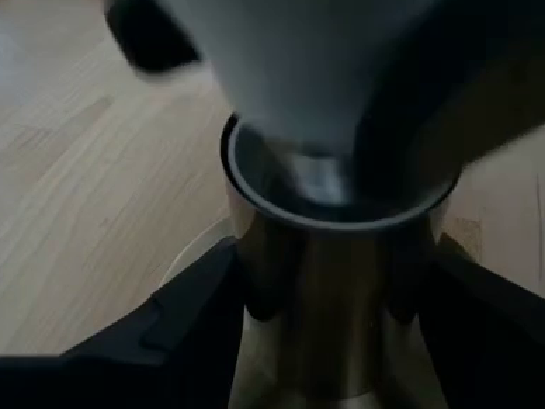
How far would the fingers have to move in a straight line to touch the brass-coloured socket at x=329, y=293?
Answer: Roughly 1.1 inches.
